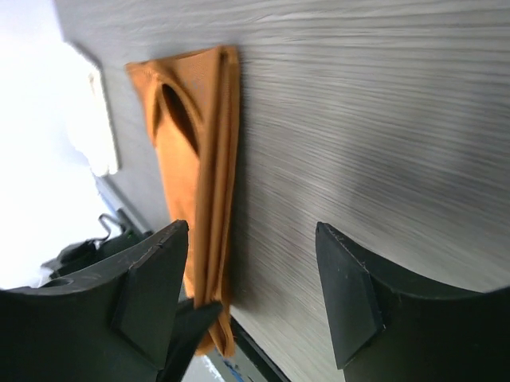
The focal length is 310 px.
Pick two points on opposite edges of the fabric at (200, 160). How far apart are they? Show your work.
Physical span ~ 23.4 cm
Edges: (180, 55), (229, 310)
Span in pixels = sqrt((229 - 180)**2 + (310 - 55)**2) = 260 px
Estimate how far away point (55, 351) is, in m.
0.06
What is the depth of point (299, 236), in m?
0.20
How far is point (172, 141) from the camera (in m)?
0.27
